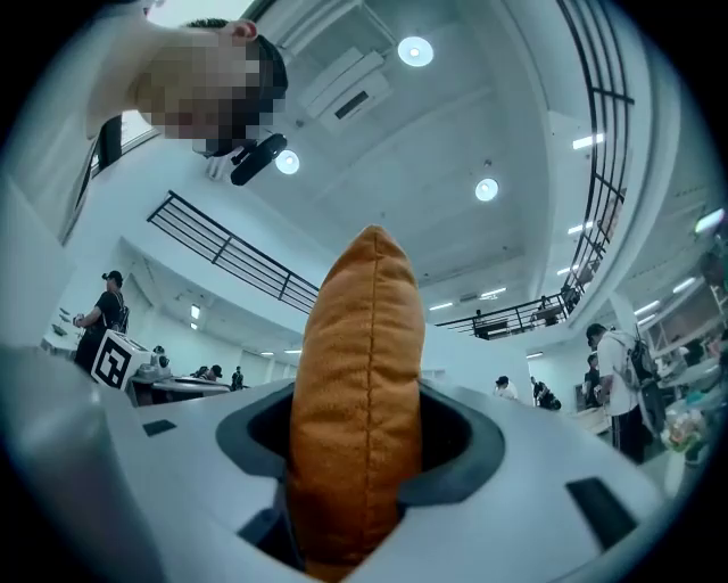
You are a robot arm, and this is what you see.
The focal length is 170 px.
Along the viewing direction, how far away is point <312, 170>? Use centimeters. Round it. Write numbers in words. Three hundred eighty-nine centimetres.
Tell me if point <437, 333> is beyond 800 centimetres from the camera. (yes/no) No.
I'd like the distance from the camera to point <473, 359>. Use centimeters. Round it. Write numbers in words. Three hundred nineteen centimetres.
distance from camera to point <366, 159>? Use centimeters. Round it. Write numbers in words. Three hundred sixty-one centimetres.
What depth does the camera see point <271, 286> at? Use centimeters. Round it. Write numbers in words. Three hundred sixty-one centimetres.
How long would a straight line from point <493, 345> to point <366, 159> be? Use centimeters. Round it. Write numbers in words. Five hundred twenty-one centimetres.
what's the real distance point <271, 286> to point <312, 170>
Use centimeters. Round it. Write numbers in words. Three hundred twenty centimetres.
